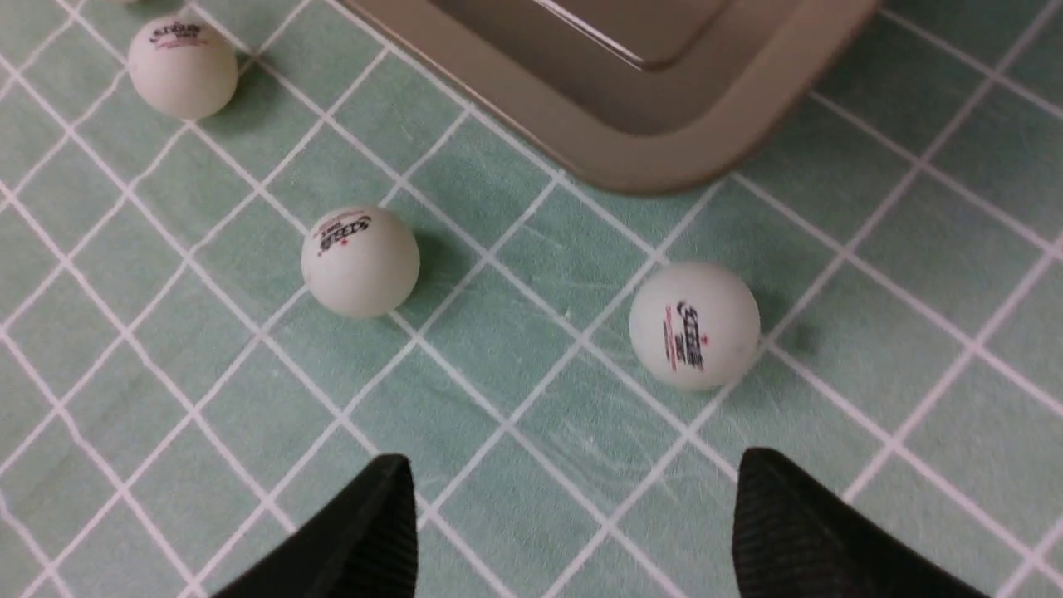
(1) 5 centimetres of clearance, enough for the table tennis ball at (695, 316)? True or false?
Solution: True
